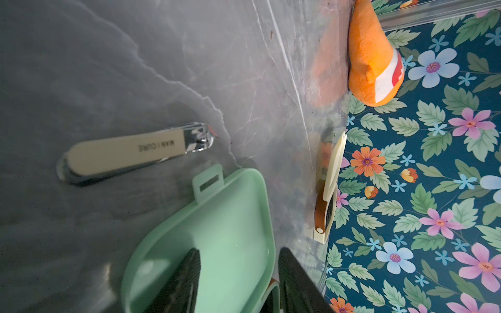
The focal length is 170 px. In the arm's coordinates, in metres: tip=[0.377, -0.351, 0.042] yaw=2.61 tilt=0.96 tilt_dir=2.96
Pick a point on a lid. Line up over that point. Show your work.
Lid: pixel (217, 230)
Where the gripper would land: (210, 238)
Gap right in the picture ~ 0.006 m
Gap up in the picture ~ 0.002 m
Picture right, in the arm's axes = (cos(yaw), sin(yaw)) = (cos(2.61), sin(2.61)) = (-0.862, 0.507)
Picture up, in the arm's axes = (-sin(yaw), cos(yaw)) = (-0.507, -0.862)
Move = gap right * picture right + gap up * picture up = 0.006 * (-0.862, 0.507) + 0.002 * (-0.507, -0.862) = (-0.006, 0.001) m
Target = tip + move = (0.377, -0.351) + (-0.006, 0.001) = (0.371, -0.350) m
Distance to move = sqrt((-0.006)**2 + 0.001**2) = 0.006 m
Lined up before moving (within 0.02 m)? 0.006 < 0.02, so yes
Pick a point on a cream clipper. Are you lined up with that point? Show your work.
Cream clipper: pixel (127, 151)
Where the gripper would land: (210, 238)
Gap right in the picture ~ -0.041 m
Gap up in the picture ~ 0.057 m
Picture right, in the arm's axes = (cos(yaw), sin(yaw)) = (cos(2.61), sin(2.61)) = (-0.862, 0.507)
Picture up, in the arm's axes = (-sin(yaw), cos(yaw)) = (-0.507, -0.862)
Move = gap right * picture right + gap up * picture up = -0.041 * (-0.862, 0.507) + 0.057 * (-0.507, -0.862) = (0.006, -0.070) m
Target = tip + move = (0.377, -0.351) + (0.006, -0.070) = (0.383, -0.421) m
Distance to move = sqrt(0.006**2 + (-0.070)**2) = 0.070 m
Lined up (within 0.02 m)? 0.070 >= 0.02, so no
